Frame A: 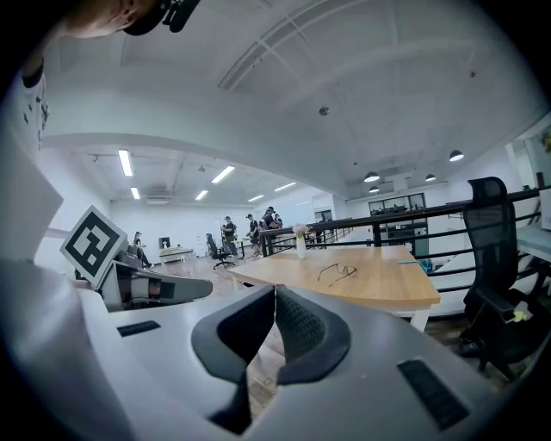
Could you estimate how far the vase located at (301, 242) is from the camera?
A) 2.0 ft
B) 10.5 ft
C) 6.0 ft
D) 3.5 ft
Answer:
D
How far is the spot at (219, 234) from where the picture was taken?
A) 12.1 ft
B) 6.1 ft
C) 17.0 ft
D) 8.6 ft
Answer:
C
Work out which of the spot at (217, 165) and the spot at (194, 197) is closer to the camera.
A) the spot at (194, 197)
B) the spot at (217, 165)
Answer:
B
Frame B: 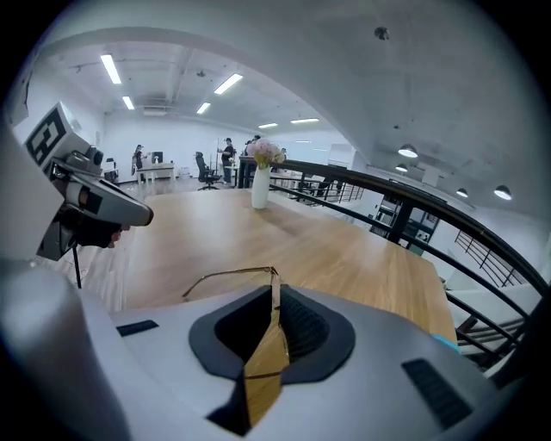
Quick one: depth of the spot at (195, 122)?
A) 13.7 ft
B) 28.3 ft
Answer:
A
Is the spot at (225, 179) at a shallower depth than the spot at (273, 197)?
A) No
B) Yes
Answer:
A
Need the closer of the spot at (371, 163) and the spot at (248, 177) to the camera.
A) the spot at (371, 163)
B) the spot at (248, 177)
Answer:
B
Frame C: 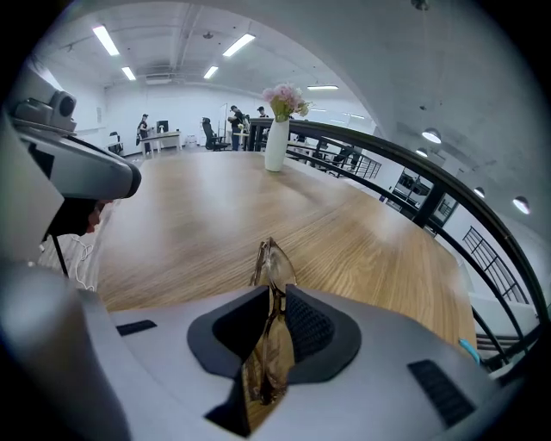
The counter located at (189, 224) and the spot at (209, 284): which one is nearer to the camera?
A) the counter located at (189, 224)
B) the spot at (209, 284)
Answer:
B
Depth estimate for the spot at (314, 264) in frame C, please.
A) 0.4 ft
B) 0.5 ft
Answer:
B
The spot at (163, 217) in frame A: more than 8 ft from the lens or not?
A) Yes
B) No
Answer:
A
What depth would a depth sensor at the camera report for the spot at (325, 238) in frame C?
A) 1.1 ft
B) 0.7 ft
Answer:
B
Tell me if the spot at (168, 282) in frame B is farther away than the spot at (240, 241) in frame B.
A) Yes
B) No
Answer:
B
